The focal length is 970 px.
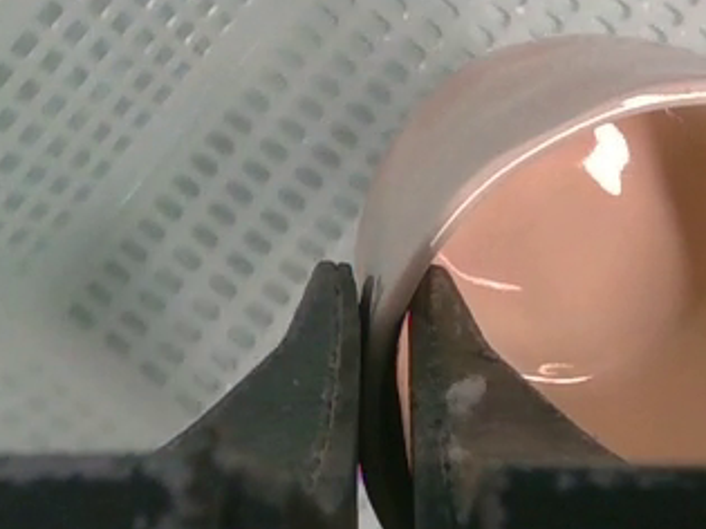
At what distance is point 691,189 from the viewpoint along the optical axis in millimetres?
190

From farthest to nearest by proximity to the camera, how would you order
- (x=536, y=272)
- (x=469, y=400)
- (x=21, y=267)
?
1. (x=21, y=267)
2. (x=536, y=272)
3. (x=469, y=400)

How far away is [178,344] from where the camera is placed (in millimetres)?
338

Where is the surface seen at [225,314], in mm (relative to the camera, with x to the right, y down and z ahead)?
(-43, 17, 336)

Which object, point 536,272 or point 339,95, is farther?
point 339,95

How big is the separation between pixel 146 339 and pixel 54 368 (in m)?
0.034

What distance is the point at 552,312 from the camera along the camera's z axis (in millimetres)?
199

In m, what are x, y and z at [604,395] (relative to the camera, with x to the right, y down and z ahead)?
(0.051, 0.026, 0.197)

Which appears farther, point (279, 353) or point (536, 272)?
point (536, 272)

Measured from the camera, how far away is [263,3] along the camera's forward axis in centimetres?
33.1

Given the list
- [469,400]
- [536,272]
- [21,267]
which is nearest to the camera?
[469,400]

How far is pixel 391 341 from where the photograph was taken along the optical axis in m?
0.115

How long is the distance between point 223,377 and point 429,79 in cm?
12.5

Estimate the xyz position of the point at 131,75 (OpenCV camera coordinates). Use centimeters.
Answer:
(-7.0, -6.0, 30.3)

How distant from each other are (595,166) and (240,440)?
0.131 meters

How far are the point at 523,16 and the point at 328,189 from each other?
91 mm

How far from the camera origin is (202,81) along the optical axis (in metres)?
0.332

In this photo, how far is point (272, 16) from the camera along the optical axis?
0.333 metres

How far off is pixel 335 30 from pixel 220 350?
0.118m

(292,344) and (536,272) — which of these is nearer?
(292,344)

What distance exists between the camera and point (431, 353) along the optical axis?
10.4 centimetres

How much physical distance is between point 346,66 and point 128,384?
0.132m

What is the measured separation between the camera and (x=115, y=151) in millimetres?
323
